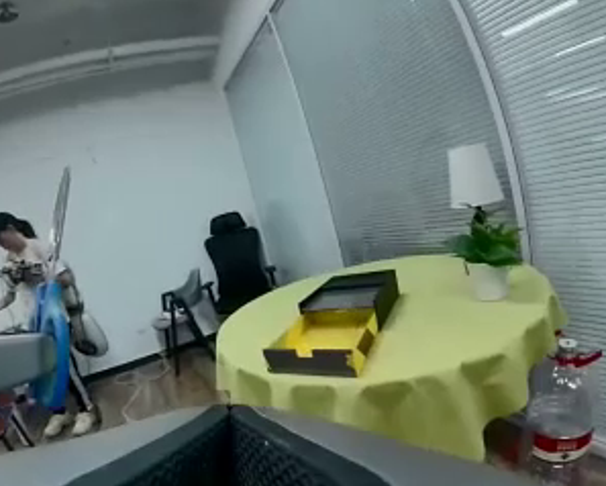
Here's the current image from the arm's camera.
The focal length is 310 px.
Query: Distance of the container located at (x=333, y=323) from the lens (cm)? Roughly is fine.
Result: 80 centimeters from the camera.
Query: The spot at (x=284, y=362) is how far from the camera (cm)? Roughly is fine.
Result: The camera is 60 centimeters from the spot at (x=284, y=362).
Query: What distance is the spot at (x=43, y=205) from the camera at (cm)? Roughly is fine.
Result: Maybe 215 centimeters.
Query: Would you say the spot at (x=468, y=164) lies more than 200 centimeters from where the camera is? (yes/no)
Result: No.
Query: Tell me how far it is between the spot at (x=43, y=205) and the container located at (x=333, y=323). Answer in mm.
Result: Looks like 2801 millimeters.
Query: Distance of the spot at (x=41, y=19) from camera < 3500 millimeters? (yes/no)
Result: Yes.
